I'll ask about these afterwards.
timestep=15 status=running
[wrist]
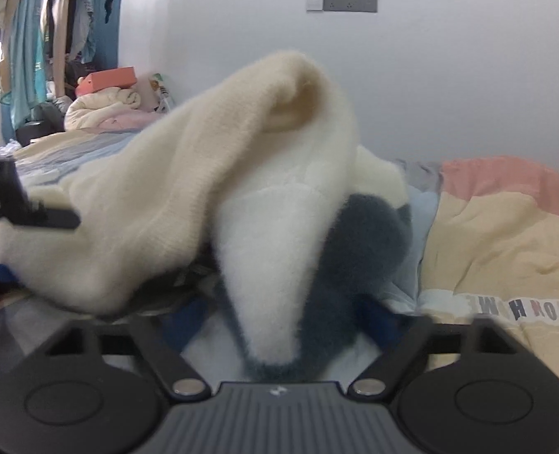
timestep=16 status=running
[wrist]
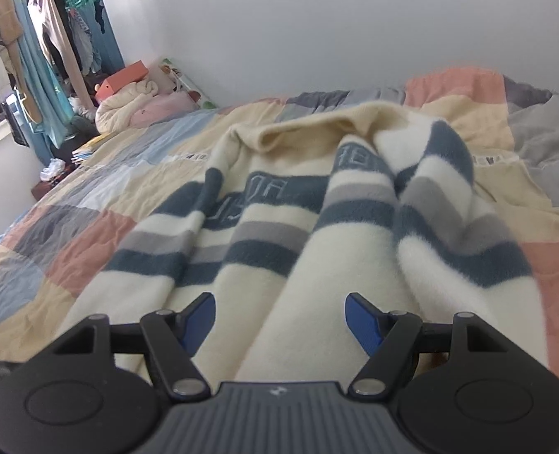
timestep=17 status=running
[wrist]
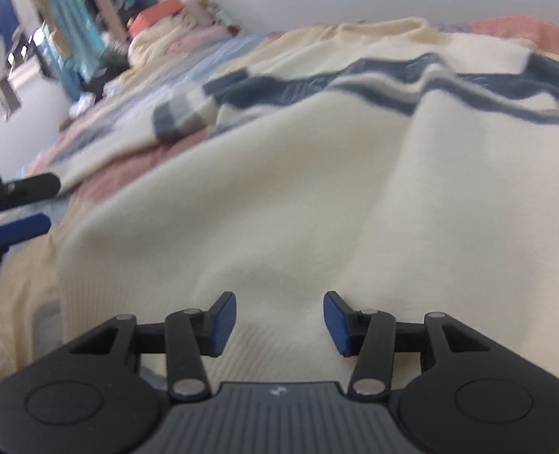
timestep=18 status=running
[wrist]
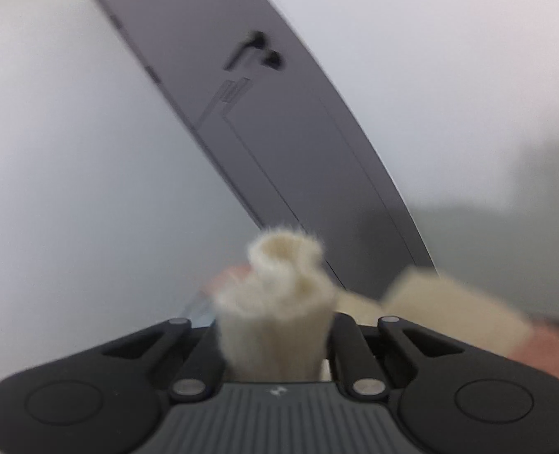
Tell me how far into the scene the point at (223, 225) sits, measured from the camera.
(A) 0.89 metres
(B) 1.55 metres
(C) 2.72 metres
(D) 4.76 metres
B

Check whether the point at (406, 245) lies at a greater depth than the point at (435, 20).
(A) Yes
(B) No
A

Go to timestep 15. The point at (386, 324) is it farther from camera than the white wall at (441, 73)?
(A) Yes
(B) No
B

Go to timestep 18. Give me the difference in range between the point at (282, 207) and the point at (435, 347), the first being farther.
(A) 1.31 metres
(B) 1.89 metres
A

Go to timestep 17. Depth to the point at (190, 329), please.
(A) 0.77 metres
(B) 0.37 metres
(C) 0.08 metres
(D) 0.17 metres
C

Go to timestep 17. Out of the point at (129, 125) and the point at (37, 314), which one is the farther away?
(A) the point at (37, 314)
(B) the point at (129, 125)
B

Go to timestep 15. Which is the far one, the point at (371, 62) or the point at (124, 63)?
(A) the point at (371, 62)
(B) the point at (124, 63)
B

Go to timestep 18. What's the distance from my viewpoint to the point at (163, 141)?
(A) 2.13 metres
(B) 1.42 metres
B

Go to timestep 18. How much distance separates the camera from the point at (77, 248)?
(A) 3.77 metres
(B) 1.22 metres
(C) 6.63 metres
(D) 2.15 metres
B

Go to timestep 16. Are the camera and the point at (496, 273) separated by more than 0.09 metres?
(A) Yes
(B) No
A

